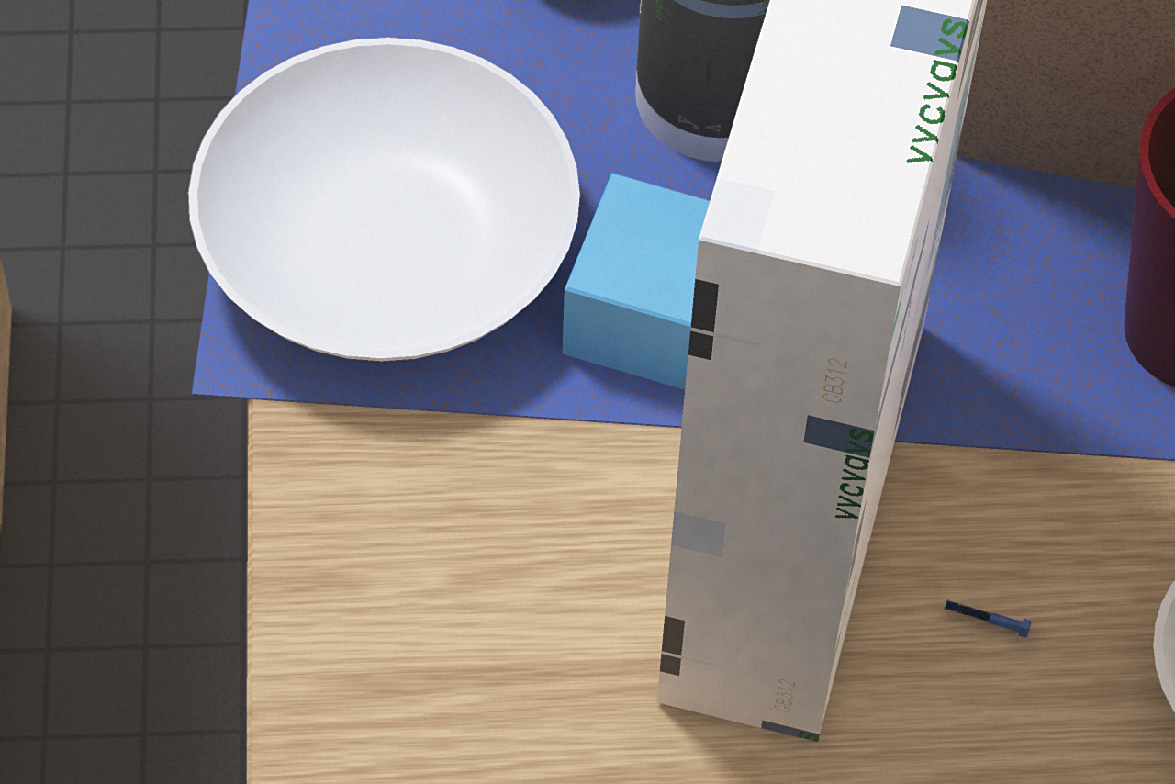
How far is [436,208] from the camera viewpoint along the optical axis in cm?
128.4

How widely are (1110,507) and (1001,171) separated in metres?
0.15

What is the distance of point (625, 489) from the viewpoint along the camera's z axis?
4.034 ft

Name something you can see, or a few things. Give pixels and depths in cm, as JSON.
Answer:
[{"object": "bolt", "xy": [991, 618], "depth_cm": 120.0}, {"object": "block", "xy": [636, 282], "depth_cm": 122.2}]

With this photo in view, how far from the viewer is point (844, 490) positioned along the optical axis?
1.04 metres

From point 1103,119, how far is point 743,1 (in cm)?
14.7

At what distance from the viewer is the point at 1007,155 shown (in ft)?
4.27

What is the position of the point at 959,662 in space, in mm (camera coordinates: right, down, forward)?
(127, 93, 1197)

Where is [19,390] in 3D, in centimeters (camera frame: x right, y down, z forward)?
(-32.6, -0.1, 201.0)

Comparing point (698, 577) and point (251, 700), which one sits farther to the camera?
point (251, 700)

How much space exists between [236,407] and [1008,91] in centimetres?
82.8

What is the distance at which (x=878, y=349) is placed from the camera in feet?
3.18

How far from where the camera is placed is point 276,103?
4.211 ft

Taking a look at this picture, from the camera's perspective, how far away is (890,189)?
95.7 centimetres

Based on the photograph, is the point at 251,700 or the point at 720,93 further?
the point at 720,93

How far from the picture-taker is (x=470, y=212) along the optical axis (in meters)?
1.28

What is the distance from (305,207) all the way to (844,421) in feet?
1.11

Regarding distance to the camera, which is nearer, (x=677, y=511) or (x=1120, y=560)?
(x=677, y=511)
